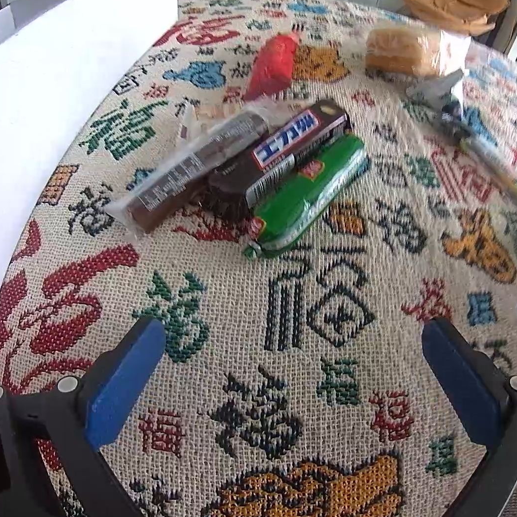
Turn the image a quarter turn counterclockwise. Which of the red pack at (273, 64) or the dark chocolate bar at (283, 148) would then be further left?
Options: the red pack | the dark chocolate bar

the red pack

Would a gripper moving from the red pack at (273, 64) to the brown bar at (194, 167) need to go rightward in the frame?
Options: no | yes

no

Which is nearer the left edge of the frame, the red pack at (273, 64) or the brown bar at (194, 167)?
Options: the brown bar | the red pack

the brown bar

